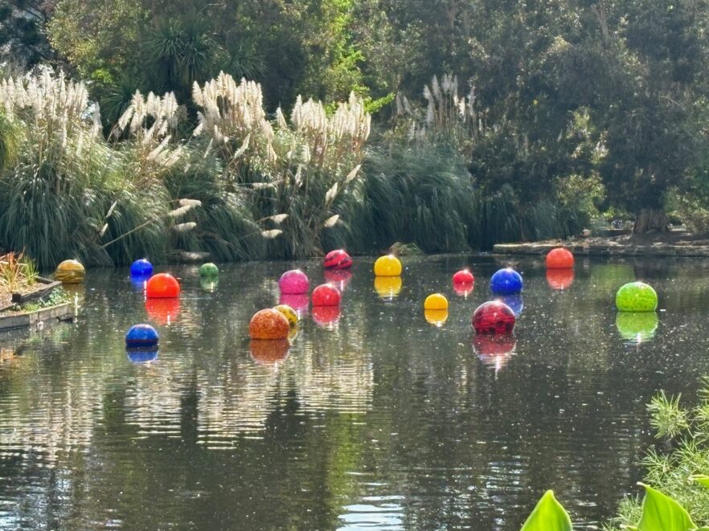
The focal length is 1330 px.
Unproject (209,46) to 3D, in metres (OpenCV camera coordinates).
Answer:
(-3.72, -5.60, 33.99)

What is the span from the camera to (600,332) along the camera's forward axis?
15.6 meters

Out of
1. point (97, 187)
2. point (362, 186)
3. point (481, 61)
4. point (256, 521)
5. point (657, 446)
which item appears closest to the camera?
point (256, 521)

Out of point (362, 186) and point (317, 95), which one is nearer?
point (362, 186)

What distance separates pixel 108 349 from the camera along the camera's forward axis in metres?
14.3

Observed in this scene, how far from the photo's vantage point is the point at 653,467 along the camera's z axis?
23.1 ft

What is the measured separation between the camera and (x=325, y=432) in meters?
9.63

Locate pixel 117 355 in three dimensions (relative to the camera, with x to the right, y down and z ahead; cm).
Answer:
(-245, 93, 1378)

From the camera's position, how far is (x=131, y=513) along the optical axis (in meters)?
7.36

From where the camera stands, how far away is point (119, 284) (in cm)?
2203

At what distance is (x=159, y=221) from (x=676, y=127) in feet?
46.7

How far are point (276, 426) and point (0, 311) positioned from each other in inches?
289

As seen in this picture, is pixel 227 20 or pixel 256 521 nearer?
pixel 256 521

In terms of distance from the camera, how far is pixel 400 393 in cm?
1141

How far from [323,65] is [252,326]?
23.0 m

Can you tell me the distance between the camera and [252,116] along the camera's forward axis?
2848 centimetres

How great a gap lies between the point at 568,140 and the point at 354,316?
62.1 feet

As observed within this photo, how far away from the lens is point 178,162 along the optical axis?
27.6 meters

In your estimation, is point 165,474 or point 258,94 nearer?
point 165,474

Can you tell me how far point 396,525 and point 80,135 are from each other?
1938cm

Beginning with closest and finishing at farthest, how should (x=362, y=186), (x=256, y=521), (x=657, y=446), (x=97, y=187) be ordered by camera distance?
1. (x=256, y=521)
2. (x=657, y=446)
3. (x=97, y=187)
4. (x=362, y=186)

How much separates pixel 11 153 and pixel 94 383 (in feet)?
39.7

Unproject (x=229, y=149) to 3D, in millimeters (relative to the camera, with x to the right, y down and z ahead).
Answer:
(-2694, -2512, 28589)
